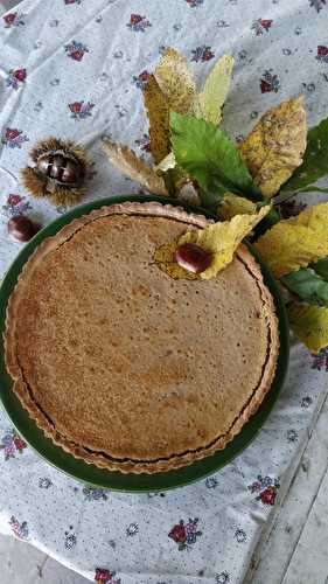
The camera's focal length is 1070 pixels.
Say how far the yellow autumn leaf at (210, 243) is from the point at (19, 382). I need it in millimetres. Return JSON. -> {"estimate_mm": 237}
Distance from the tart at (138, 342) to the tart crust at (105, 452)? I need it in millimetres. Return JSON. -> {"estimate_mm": 115}
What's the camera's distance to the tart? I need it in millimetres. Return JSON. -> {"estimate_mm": 1086}
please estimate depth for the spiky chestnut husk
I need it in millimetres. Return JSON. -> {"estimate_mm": 1191}
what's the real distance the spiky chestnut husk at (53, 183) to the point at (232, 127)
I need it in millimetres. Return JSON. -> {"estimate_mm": 223}
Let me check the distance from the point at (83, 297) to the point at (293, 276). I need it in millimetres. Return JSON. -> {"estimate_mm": 225}
